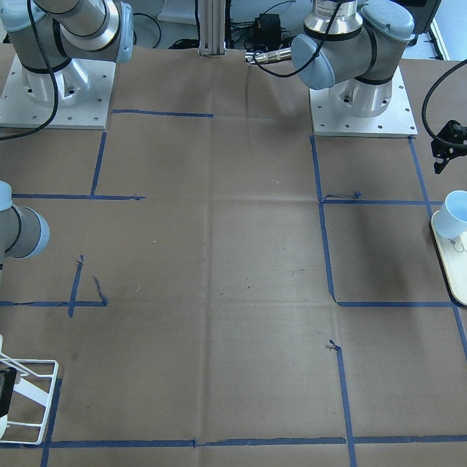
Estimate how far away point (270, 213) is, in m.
0.958
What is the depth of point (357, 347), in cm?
82.7
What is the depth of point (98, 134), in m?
1.049
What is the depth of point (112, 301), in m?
0.848
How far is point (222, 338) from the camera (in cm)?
82.4
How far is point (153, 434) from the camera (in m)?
0.738
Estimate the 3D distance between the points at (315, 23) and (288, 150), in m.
0.276
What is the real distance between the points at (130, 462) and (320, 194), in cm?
63.4
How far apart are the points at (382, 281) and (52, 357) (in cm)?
63.2
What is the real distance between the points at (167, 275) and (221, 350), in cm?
18.2
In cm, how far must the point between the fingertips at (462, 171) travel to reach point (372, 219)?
23.0
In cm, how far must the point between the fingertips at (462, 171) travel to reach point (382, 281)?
25.6
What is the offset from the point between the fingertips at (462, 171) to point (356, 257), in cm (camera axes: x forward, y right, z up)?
14.6, -14.5, -15.4
